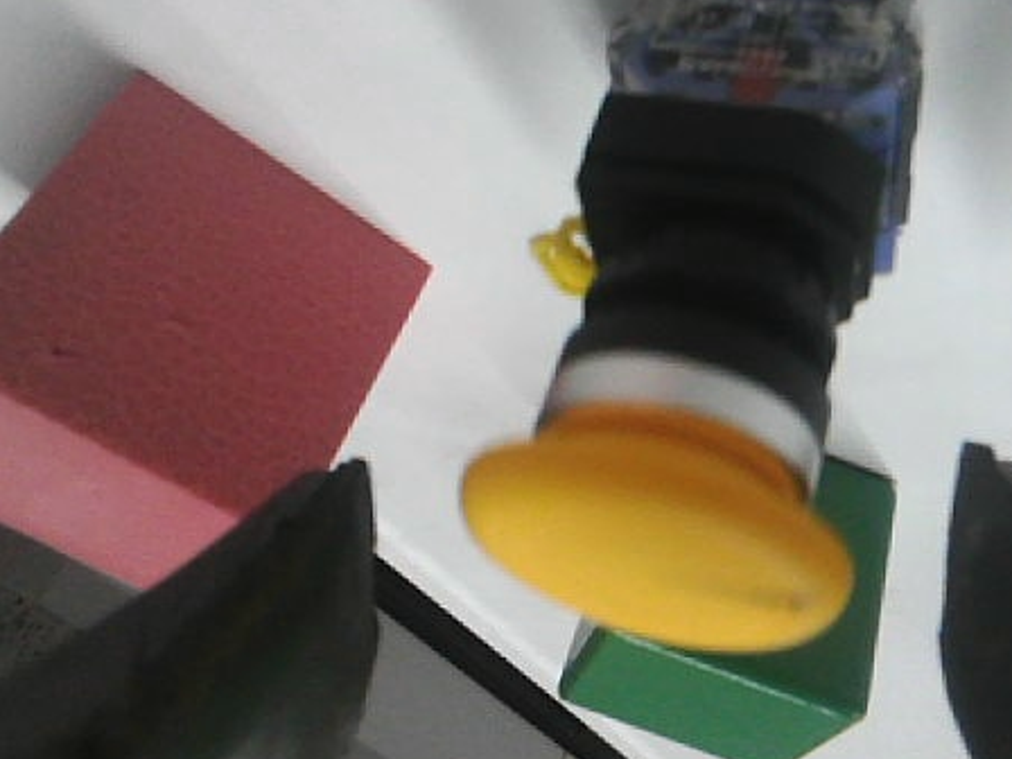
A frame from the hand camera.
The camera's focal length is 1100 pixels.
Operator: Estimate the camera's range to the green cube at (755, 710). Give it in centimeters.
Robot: Estimated at 20.2 centimeters.
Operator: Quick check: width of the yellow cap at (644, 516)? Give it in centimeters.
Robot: roughly 3.4 centimeters
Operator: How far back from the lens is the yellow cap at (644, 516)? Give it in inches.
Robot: About 3.4 inches from the camera.
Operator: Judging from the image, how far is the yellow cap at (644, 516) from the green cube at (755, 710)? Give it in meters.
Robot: Around 0.130 meters.
